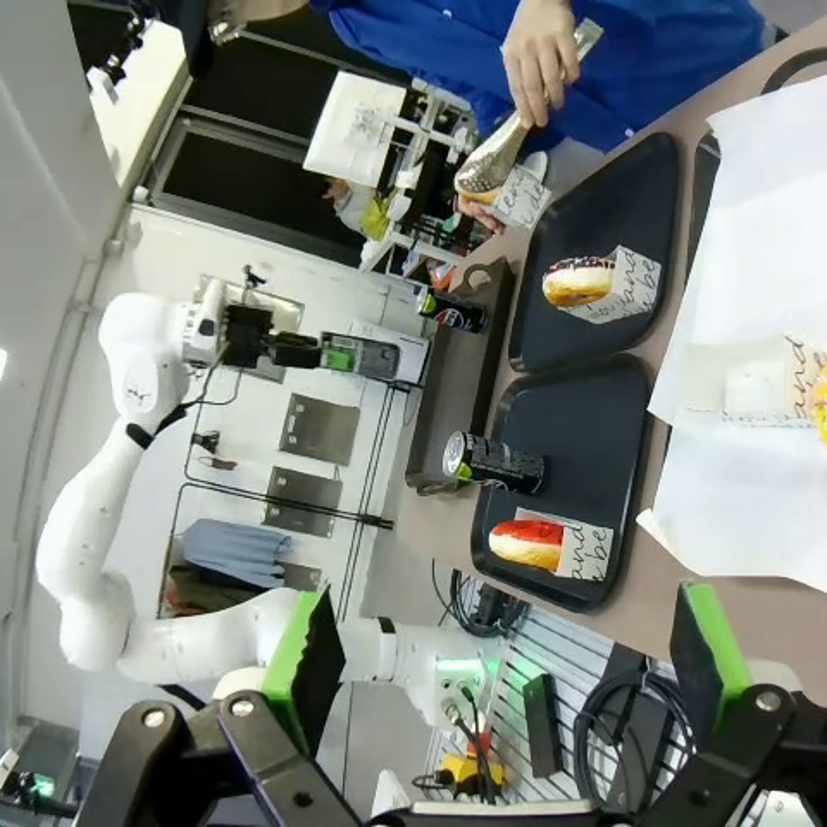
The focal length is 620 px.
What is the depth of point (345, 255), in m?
4.421
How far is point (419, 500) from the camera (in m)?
1.141
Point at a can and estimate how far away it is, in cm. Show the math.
Pixel: (483, 460)
Edges: (444, 451), (543, 476)
Size in the image = sqrt((543 - 444)^2 + (476 - 451)^2) = 102 px
Real size ≈ 12.0 cm
Depth = focal length * real size / size in the image = 620 * 12.0 / 102 = 72.9 cm
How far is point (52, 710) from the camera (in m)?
3.243
